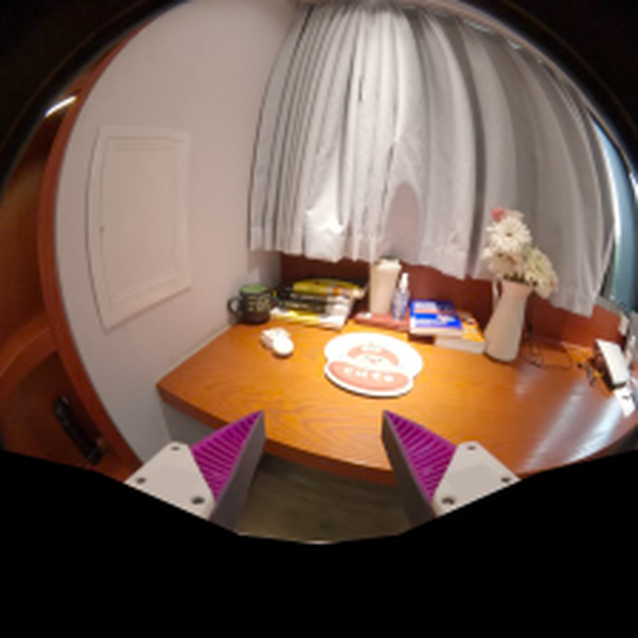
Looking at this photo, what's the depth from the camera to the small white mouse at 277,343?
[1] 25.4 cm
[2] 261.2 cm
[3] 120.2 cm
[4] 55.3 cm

4

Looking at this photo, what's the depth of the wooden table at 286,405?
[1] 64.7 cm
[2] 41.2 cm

2

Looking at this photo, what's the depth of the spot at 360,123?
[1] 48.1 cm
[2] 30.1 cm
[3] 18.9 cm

1

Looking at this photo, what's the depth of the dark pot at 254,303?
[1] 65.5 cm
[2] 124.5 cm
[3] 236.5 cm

1

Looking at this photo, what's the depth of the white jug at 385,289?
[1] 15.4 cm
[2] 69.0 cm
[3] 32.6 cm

2

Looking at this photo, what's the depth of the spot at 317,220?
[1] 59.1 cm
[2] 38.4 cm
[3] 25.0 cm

1

